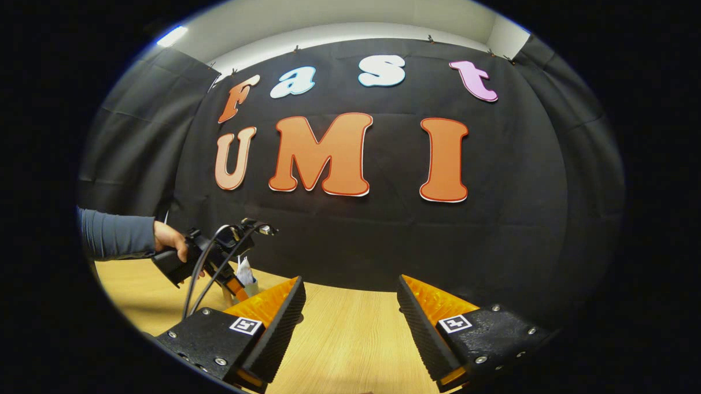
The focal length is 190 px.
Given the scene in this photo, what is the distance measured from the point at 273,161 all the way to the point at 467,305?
0.702 meters

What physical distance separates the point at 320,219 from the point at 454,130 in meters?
0.540

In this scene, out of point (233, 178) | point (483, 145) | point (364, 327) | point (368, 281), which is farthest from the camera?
point (233, 178)

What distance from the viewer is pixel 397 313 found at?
0.413 m

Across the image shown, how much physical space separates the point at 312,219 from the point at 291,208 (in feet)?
0.298

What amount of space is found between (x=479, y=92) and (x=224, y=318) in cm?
83.8

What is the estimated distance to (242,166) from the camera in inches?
26.66

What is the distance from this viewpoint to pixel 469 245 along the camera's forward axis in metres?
0.467

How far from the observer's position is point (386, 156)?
0.533 m

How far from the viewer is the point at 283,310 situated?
89 millimetres

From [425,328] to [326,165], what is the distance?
560 mm

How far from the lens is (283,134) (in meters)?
0.630

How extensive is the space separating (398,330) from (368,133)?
2.097 feet

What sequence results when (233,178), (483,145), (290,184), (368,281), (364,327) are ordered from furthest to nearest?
(233,178) → (290,184) → (368,281) → (483,145) → (364,327)

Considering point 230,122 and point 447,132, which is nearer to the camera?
point 447,132

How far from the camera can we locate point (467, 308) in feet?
0.250

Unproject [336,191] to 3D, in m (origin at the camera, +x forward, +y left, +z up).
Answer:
(0.572, 0.042, 0.019)

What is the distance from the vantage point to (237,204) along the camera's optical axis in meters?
0.684

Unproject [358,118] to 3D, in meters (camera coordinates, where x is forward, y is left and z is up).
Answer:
(0.559, -0.026, 0.292)

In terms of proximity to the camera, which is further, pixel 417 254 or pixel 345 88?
pixel 345 88

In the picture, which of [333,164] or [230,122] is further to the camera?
[230,122]

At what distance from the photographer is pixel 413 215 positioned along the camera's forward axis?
515 millimetres

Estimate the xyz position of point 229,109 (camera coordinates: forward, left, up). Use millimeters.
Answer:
(751, 668, 555)
